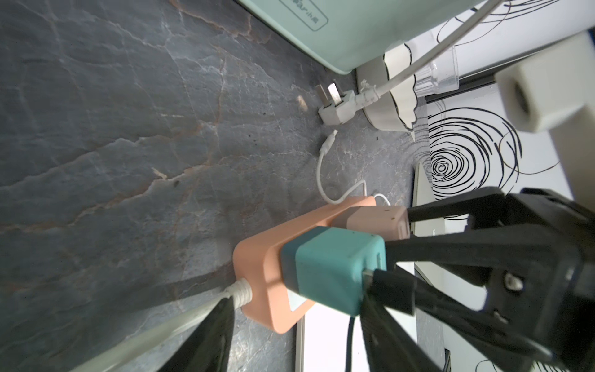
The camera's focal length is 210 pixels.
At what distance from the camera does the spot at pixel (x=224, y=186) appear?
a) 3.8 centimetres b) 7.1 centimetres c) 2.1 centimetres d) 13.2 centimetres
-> d
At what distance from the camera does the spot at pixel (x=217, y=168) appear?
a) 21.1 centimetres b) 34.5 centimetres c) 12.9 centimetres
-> c
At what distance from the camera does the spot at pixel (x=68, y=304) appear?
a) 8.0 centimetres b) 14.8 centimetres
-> a
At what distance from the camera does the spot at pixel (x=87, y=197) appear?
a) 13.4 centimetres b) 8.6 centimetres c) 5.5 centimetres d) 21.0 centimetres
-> b
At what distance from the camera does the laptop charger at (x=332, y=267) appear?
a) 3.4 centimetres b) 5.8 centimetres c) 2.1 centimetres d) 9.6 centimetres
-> d
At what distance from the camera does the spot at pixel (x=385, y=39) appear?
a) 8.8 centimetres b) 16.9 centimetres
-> b
